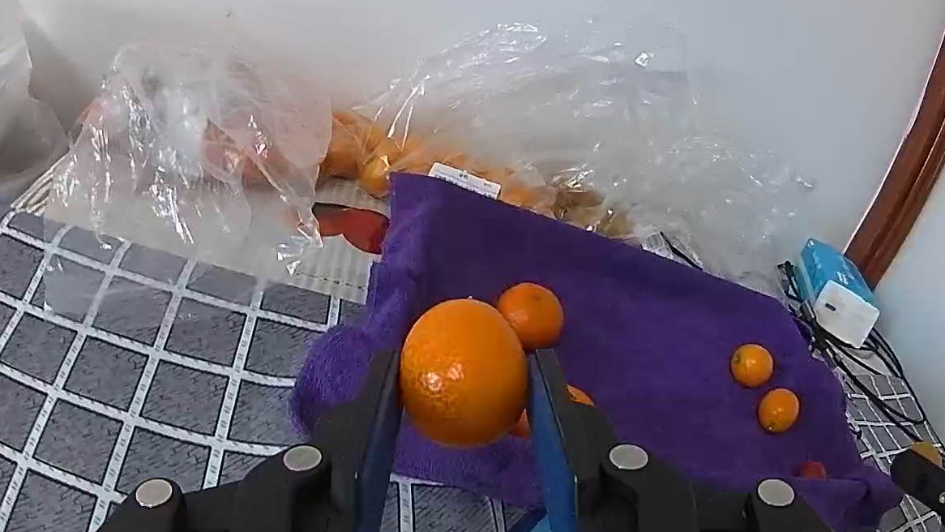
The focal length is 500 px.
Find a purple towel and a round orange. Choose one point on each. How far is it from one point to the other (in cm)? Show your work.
Purple towel: at (653, 330), depth ≈ 34.6 cm
Round orange: at (463, 381), depth ≈ 10.2 cm
Difference across the image ≈ 14.6 cm
Depth difference = 34.6 − 10.2 = 24.4 cm
Straight-line distance = √(difference across the image² + depth difference²) = √(14.6² + 24.4²) = 28.4 cm
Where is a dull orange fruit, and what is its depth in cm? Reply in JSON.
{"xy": [752, 362], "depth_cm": 31.2}
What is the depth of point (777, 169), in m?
0.42
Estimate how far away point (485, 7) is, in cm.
41.7
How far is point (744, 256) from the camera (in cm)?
47.2
